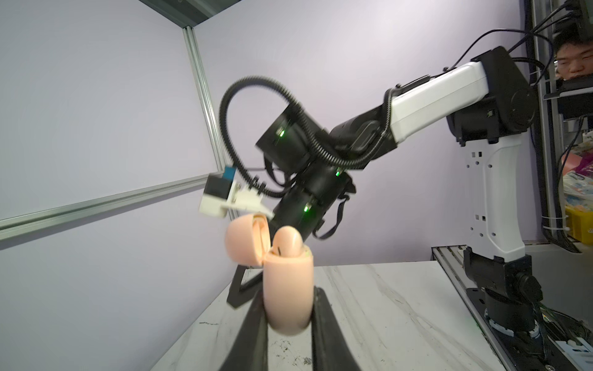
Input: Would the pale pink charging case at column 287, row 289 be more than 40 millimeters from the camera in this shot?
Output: Yes.
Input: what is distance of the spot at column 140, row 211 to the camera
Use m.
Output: The spot at column 140, row 211 sits about 0.558 meters away.
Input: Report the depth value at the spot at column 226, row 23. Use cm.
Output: Looks like 78.5 centimeters.
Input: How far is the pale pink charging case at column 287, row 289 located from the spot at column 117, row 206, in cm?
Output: Best guess: 58.0 centimeters.
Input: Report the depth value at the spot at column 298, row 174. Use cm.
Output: Maybe 27.1 centimeters.
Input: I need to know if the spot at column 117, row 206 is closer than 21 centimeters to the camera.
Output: No.
